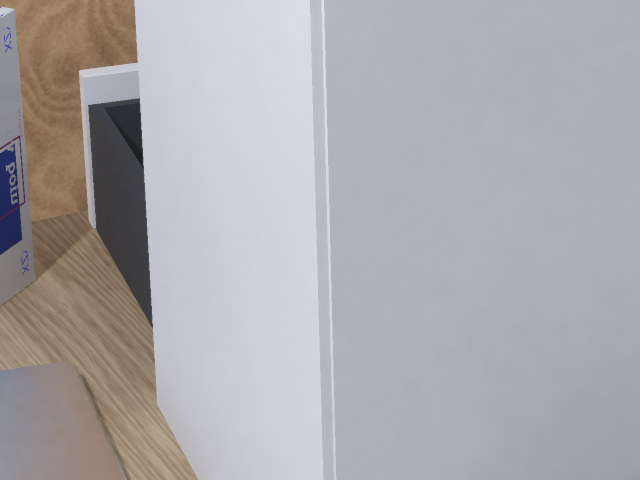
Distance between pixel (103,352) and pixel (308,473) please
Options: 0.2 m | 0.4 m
0.4 m
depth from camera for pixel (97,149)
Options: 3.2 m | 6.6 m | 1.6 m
1.6 m
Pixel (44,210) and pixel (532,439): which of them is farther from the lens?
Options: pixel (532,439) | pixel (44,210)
pixel (44,210)
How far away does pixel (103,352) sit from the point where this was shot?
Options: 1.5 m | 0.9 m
1.5 m
